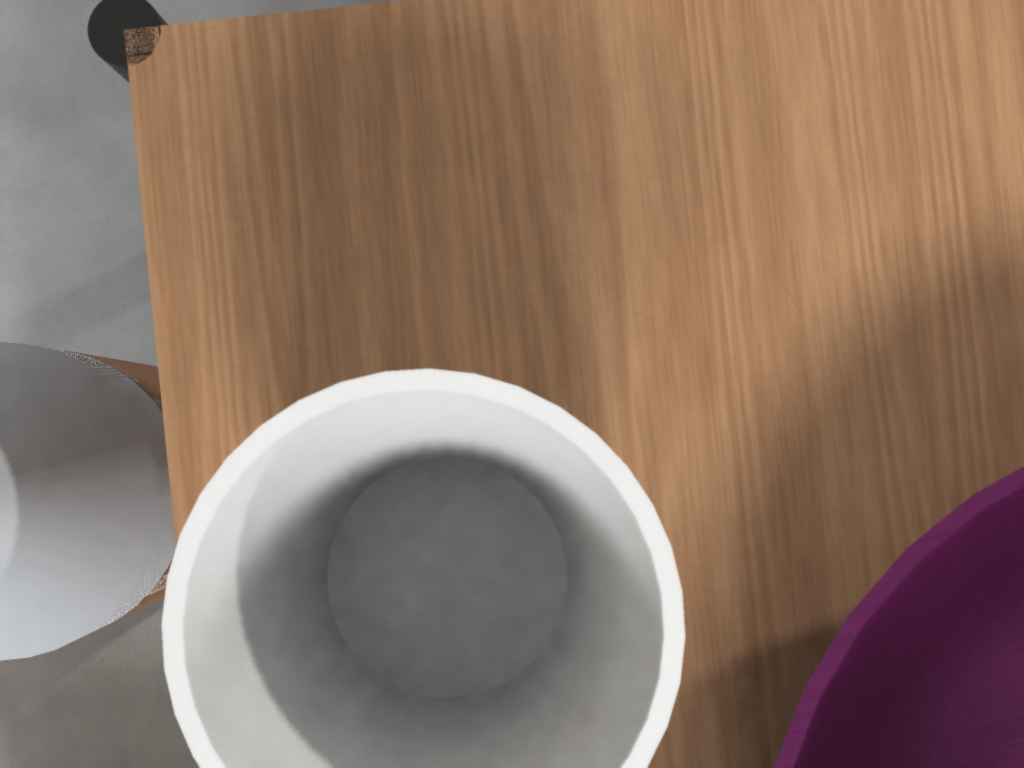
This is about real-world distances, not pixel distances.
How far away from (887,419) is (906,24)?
0.08 m

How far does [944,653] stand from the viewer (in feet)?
1.06

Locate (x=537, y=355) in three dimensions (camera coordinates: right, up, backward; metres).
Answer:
(0.005, 0.006, -0.337)

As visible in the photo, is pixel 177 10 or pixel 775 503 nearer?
pixel 775 503

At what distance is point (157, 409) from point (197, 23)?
132 millimetres

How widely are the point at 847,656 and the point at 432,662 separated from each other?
3.22 inches

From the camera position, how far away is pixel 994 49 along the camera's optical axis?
339 millimetres

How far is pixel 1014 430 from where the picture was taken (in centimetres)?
33.7

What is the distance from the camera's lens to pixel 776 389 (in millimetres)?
337

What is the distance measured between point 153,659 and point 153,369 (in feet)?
0.43

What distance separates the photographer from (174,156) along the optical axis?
1.110 ft

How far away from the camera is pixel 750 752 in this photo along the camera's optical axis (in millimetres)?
335

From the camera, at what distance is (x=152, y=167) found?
338 millimetres

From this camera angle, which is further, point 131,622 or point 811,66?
point 131,622

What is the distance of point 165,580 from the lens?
1.487 feet

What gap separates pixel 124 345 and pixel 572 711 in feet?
1.14

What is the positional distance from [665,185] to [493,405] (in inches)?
4.04

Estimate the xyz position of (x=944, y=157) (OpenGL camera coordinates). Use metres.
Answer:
(0.086, 0.045, -0.338)

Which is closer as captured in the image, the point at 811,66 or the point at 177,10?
the point at 811,66

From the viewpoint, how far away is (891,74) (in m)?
0.34

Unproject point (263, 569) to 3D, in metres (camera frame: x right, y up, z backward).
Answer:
(-0.042, -0.031, -0.285)
